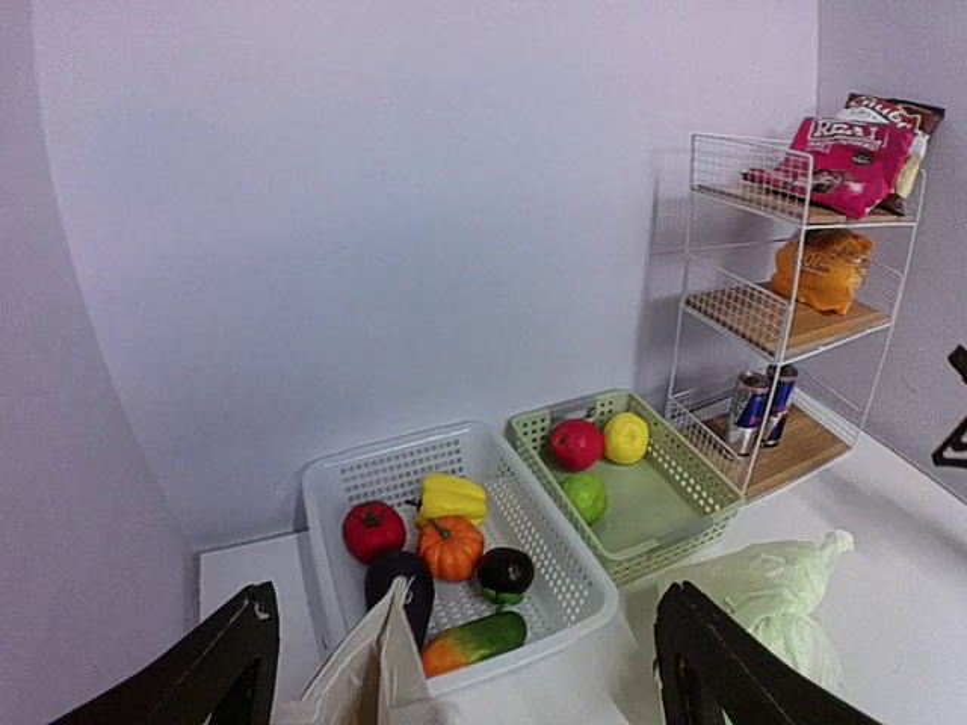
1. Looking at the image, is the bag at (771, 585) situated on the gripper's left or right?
I'm going with right.
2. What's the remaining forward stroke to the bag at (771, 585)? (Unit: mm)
164 millimeters along the approach axis.
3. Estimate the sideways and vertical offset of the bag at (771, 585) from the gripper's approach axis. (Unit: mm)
Go 242 millimeters right and 224 millimeters down.
